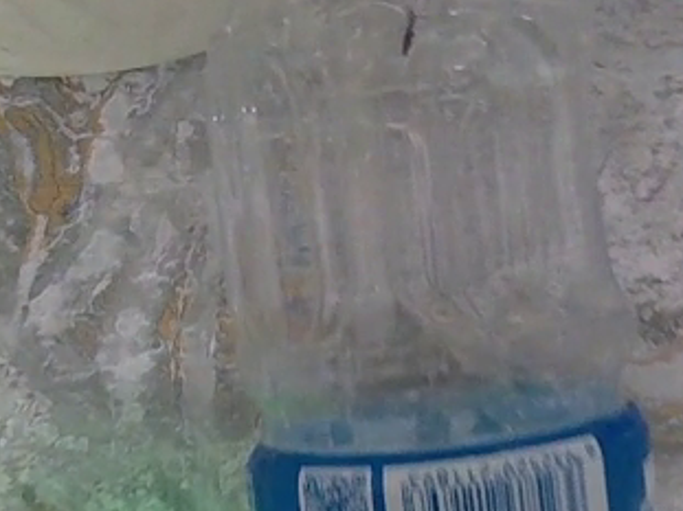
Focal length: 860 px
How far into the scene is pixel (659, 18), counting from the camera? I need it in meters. about 0.168 m
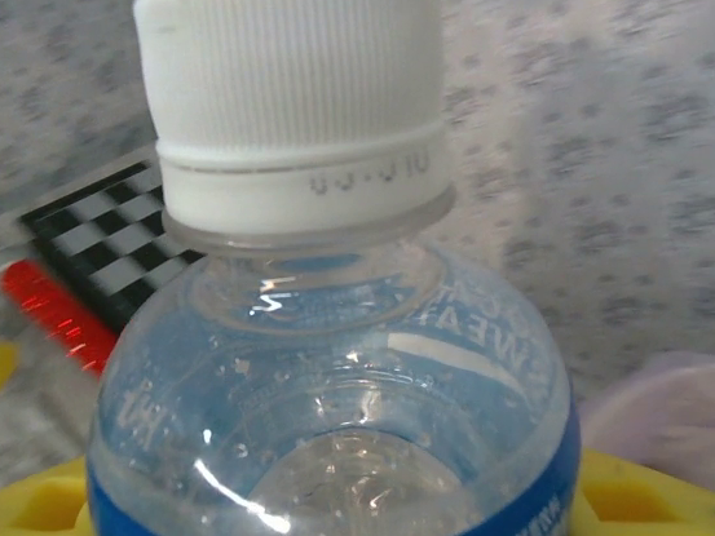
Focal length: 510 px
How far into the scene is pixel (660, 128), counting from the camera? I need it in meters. about 0.410 m
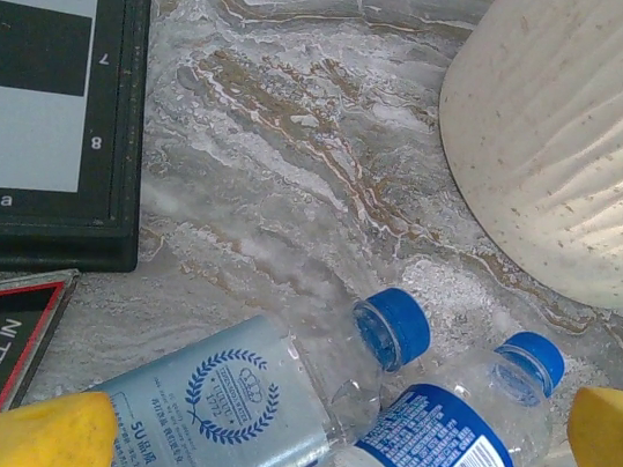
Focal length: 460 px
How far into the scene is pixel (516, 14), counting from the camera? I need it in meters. about 0.215 m
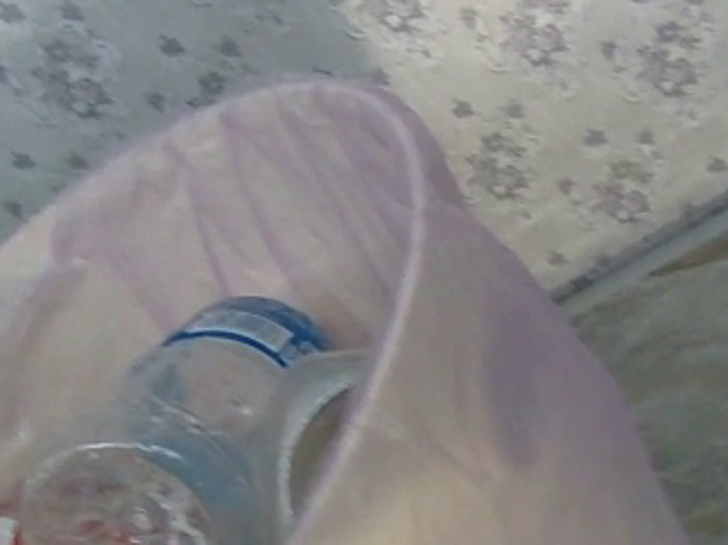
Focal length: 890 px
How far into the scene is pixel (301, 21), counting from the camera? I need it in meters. about 0.506 m
